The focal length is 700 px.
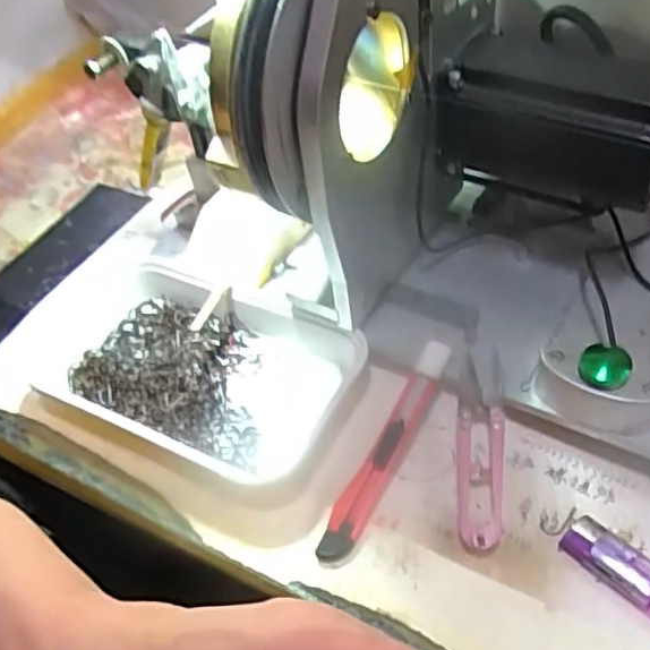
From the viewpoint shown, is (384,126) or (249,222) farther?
(249,222)

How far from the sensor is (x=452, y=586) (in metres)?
0.299

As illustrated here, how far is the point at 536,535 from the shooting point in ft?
1.020

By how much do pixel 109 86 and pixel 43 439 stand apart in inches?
17.17

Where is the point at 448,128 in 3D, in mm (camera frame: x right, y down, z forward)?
(65, -98, 364)

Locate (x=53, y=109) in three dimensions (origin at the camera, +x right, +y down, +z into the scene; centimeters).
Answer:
(-26.1, -20.5, 72.0)

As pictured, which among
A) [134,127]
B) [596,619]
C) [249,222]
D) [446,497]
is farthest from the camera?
[134,127]

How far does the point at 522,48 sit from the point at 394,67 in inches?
3.51

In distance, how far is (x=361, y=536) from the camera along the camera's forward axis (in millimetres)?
319

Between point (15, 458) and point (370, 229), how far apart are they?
0.799 ft

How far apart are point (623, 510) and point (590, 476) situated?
0.072 ft

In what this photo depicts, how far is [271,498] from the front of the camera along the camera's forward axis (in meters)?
0.348

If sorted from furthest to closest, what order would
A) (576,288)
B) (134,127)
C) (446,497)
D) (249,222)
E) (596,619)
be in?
(134,127)
(249,222)
(576,288)
(446,497)
(596,619)

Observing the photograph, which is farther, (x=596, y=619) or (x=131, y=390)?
(x=131, y=390)

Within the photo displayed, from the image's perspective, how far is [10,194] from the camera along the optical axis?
61.1 cm

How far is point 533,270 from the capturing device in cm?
40.8

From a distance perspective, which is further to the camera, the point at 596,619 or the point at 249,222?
the point at 249,222

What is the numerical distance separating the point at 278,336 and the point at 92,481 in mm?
132

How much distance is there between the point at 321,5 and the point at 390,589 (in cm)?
23.0

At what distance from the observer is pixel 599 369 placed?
0.309m

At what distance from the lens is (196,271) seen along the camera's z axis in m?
0.448

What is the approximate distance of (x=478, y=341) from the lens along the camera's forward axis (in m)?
0.368

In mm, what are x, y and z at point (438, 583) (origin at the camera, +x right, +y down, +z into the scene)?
(51, 117, 300)
